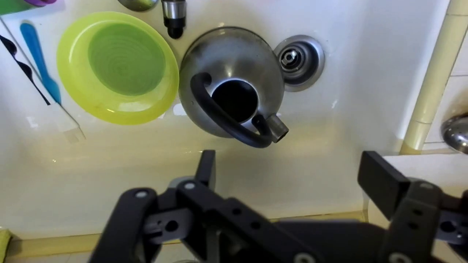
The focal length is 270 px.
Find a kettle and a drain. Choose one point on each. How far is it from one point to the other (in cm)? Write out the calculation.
Kettle: at (231, 88), depth ≈ 41.1 cm
Drain: at (299, 53), depth ≈ 51.9 cm
Gap across the image ≈ 15.6 cm
Depth gap = 51.9 - 41.1 = 10.8 cm
Total distance = √(gap across the image² + depth gap²) = √(15.6² + 10.8²) = 19.0 cm
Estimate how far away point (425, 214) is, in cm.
9.0
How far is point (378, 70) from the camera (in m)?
0.46
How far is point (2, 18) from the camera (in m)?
0.44
